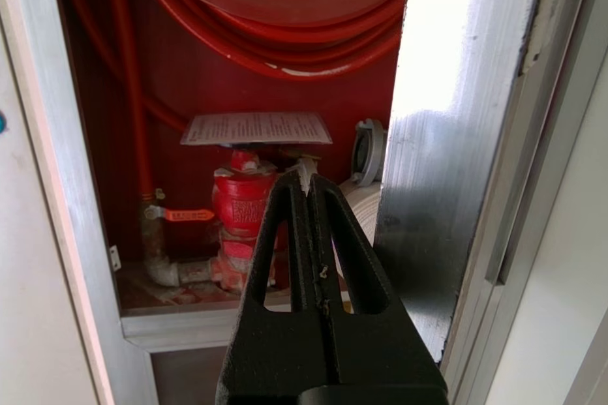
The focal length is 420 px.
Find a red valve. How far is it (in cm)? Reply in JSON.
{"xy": [242, 197], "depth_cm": 62.6}
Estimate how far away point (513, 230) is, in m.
0.66
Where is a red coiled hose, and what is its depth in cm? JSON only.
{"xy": [293, 34], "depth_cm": 51.5}
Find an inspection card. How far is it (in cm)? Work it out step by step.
Position in the image: (256, 128)
Edge pixels: (184, 131), (326, 127)
Apparent size = √((326 - 184)² + (131 - 127)²) = 142 px
Actual size ≈ 19.8 cm
Distance = focal length × actual size / apparent size = 420 × 19.8 / 142 = 58.6 cm
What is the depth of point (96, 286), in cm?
60.9
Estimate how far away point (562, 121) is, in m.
0.56
